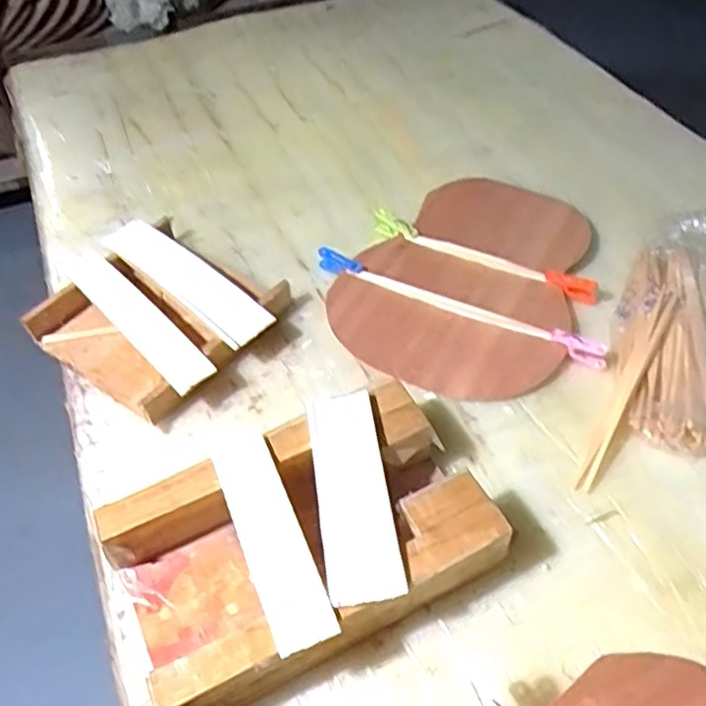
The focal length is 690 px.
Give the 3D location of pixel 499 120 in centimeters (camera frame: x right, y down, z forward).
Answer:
(20.3, -32.4, 95.5)

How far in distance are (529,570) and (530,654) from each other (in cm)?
6.4

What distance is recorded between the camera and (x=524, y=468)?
0.606 metres

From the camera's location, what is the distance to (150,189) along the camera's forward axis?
866 mm

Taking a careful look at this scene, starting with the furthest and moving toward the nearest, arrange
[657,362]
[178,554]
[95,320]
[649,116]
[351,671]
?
[649,116]
[95,320]
[657,362]
[178,554]
[351,671]

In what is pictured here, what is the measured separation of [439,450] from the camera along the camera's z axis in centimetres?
59.7

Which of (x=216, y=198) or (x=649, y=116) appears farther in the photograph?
(x=649, y=116)

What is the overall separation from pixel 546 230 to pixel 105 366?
0.506 meters

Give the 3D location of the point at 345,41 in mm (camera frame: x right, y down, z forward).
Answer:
(-12, -490, 1078)

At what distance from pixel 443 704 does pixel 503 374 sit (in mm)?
301

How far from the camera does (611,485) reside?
586mm

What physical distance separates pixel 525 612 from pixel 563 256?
410mm

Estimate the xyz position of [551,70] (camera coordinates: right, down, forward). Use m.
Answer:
(0.298, -0.423, 1.029)

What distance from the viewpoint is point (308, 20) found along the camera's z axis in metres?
1.127

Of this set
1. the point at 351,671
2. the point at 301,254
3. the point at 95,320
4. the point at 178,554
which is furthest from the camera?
the point at 301,254

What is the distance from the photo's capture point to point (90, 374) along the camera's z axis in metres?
0.704

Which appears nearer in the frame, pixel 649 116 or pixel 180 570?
pixel 180 570

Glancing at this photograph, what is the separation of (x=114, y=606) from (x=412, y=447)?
0.269 metres

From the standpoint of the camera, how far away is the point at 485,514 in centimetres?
51.0

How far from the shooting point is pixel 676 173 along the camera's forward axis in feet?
2.835

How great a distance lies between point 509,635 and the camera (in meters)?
0.511

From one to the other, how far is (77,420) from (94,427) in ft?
0.071

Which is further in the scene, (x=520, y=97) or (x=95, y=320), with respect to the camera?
(x=520, y=97)
